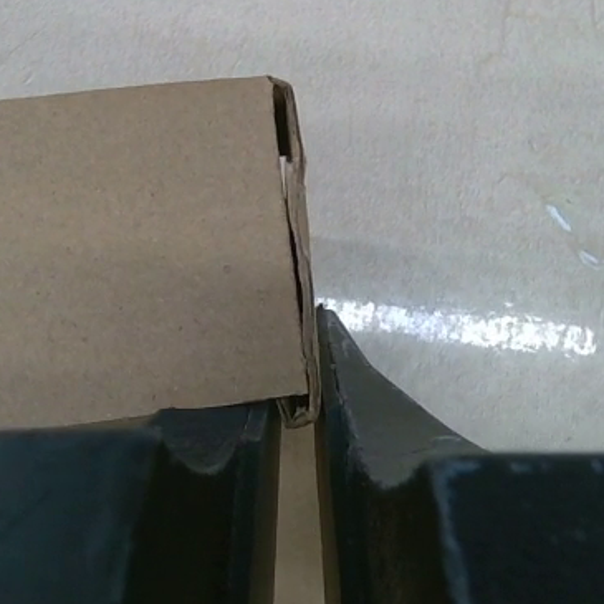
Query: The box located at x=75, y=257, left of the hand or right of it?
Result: left
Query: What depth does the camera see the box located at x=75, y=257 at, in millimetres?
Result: 90
